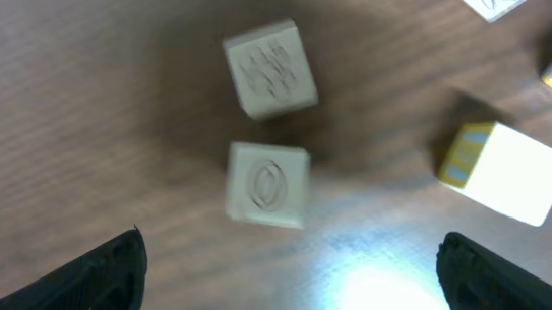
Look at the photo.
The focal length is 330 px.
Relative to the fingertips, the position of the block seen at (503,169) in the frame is higher.
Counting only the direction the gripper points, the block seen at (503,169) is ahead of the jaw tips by 4 cm.
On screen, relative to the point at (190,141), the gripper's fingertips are lower.
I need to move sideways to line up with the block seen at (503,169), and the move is 8 cm right.
